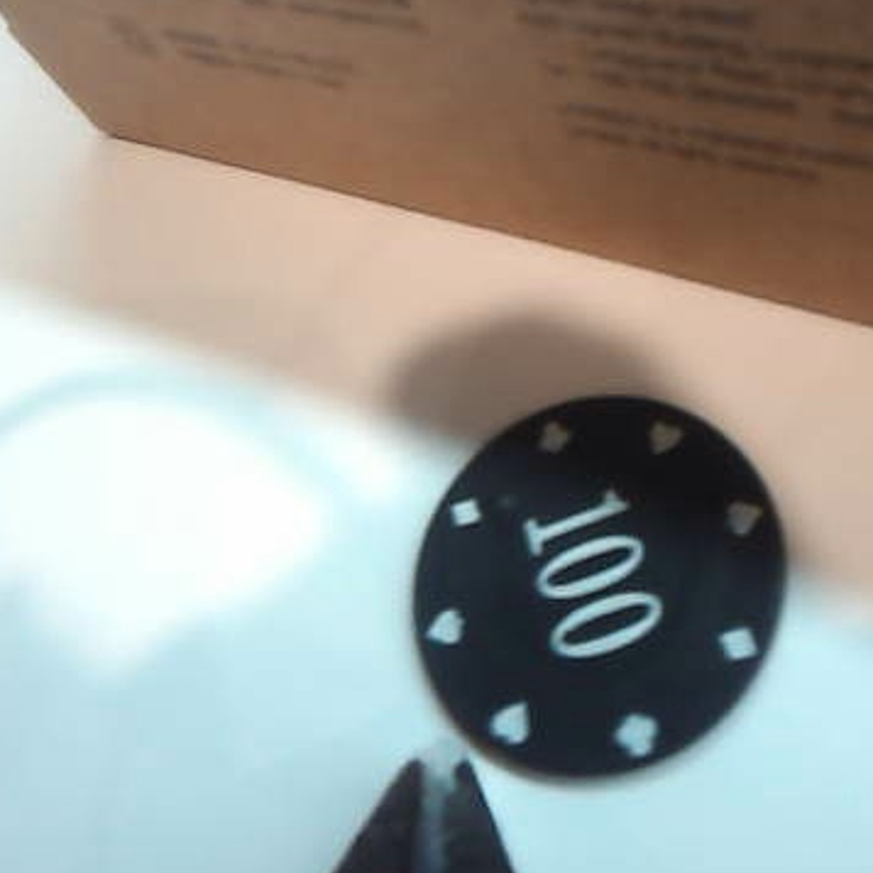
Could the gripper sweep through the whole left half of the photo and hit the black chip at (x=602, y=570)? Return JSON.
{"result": "no"}
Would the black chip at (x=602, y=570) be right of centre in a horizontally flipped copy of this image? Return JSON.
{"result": "no"}
